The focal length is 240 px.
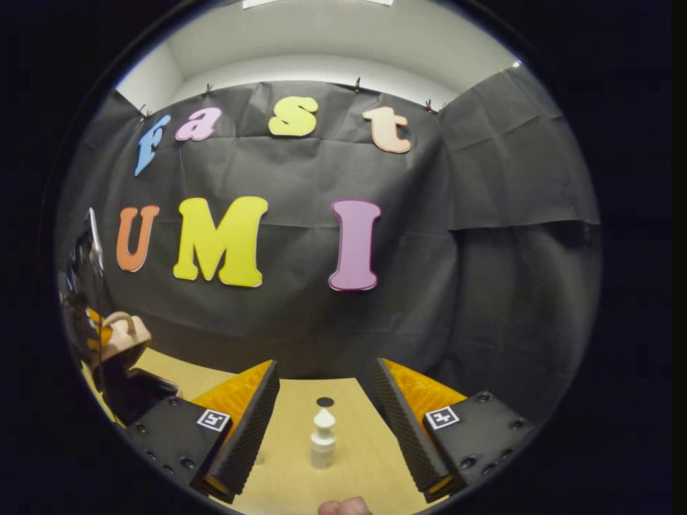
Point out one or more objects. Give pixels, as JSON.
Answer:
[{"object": "pump bottle", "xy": [323, 438]}, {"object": "raised lid", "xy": [119, 336]}]

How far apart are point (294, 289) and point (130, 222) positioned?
69.4 centimetres

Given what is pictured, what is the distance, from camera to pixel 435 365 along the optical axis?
32.48 inches

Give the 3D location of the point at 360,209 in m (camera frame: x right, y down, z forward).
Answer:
(0.058, -0.184, 0.770)

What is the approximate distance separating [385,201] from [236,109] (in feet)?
2.509

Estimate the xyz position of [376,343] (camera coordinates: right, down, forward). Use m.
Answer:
(0.120, 0.339, 0.772)

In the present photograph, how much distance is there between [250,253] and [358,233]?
1.168 ft

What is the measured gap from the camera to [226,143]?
718 millimetres

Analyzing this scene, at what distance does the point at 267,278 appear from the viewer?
2.346ft

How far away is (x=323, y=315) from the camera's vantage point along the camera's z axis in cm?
73.7

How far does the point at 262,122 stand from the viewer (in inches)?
28.90

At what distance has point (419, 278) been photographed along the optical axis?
83.0 centimetres

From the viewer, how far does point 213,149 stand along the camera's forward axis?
2.313ft

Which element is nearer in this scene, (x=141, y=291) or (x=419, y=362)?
(x=141, y=291)

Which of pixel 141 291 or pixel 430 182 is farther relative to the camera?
pixel 430 182

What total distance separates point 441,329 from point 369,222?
0.548 meters

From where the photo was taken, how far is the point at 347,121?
2.616 ft
